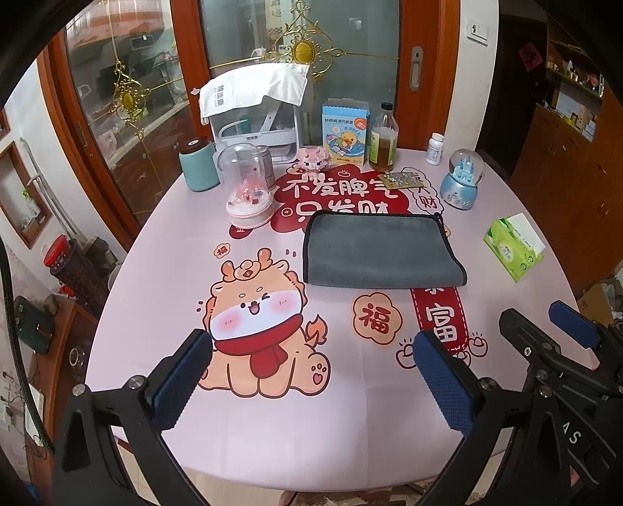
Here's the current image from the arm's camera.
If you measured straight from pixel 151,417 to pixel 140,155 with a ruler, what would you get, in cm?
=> about 116.3 centimeters
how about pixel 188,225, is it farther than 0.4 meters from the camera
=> yes
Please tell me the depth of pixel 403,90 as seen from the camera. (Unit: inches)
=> about 22.8 inches
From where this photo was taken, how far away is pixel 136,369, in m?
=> about 0.311 meters
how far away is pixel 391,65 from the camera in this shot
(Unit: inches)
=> about 20.7 inches
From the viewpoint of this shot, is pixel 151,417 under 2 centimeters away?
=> no
